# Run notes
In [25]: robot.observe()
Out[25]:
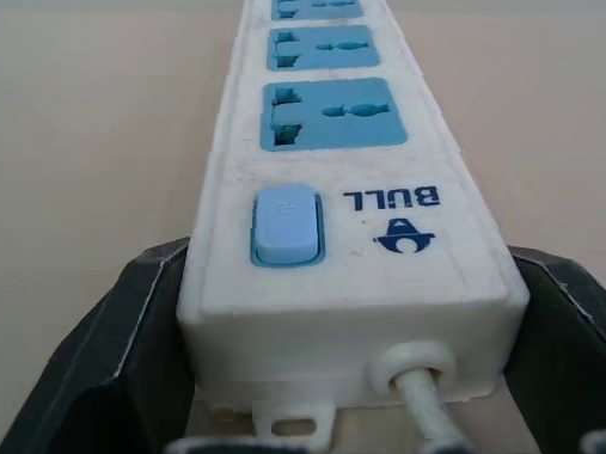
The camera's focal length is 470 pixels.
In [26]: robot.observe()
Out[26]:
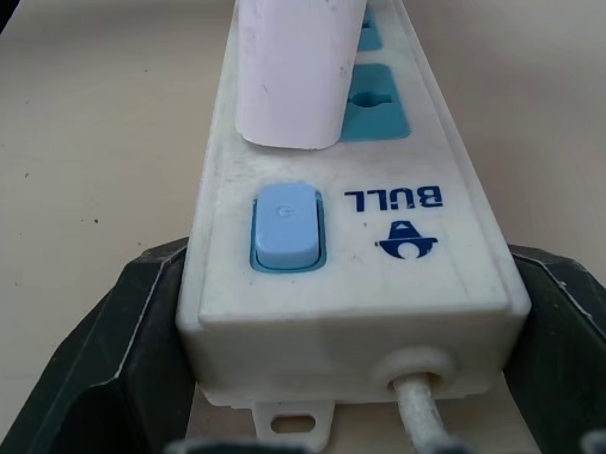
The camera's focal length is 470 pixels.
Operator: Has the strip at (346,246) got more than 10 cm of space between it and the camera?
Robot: Nope.
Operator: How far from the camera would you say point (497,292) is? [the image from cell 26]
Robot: The depth is 7.2 cm.
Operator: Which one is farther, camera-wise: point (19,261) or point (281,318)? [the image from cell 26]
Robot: It would be point (19,261).
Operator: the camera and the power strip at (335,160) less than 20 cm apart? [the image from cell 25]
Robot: Yep.
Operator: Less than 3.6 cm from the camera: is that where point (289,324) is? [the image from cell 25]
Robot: Nope.
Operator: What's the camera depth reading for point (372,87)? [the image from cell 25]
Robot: Maybe 11.7 cm.
